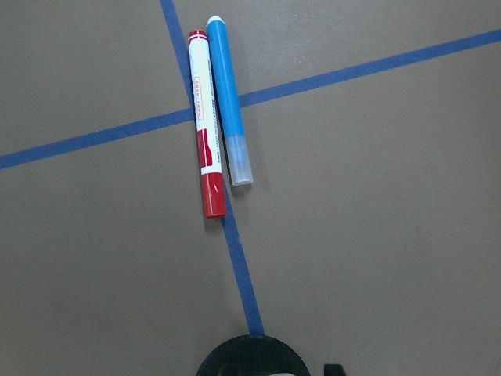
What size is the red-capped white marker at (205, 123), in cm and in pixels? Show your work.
Physical size ≈ 14.4 cm
Endpoints: (197, 30), (215, 217)
Size in pixels = √((215 − 197)² + (217 − 30)²) = 188 px
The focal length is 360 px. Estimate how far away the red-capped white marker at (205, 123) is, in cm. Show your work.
Depth = focal length × physical size ÷ size in pixels = 360 × 14.4 ÷ 188 = 27.6 cm
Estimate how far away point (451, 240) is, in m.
0.265
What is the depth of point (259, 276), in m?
0.257
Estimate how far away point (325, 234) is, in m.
0.263
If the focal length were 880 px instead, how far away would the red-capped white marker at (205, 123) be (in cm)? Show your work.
Depth = focal length × physical size ÷ size in pixels = 880 × 14.4 ÷ 188 = 67.4 cm
